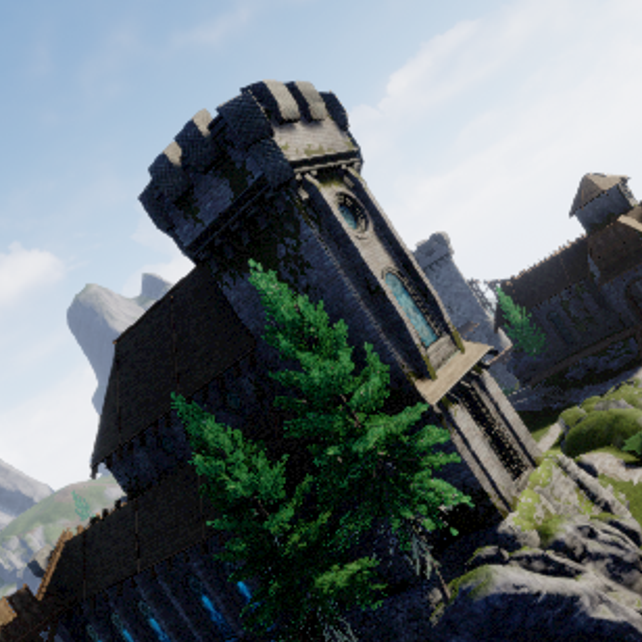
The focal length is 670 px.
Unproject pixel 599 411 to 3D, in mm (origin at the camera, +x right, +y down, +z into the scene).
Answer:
(18546, 6074, 42547)

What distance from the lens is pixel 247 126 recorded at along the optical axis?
1041 inches

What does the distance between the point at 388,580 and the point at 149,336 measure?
19.0 m

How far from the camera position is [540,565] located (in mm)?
23597

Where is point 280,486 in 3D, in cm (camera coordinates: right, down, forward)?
(-141, 609, 2459)

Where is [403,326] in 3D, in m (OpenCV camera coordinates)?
(3.49, 0.25, 27.52)

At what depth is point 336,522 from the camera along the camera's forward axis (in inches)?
1016

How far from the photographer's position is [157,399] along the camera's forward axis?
35.6 meters

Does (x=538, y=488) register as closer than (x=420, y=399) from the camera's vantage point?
No

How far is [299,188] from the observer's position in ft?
90.6

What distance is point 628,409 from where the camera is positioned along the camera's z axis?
4085cm

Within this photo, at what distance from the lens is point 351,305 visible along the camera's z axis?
27.3 m

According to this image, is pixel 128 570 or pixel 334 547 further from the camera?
pixel 128 570

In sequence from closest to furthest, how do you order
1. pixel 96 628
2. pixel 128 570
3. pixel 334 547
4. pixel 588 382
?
pixel 334 547
pixel 128 570
pixel 96 628
pixel 588 382

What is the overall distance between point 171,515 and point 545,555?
18.4 meters

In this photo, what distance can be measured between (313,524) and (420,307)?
10807mm

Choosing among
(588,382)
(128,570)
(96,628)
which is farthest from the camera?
(588,382)

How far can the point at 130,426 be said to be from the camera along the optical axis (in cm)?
3720

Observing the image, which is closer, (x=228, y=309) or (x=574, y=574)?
(x=574, y=574)

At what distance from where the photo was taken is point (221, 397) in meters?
33.2

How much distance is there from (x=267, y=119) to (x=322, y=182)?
383 cm

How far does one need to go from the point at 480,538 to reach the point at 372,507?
830cm

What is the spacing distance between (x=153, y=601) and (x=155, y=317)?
14838 millimetres
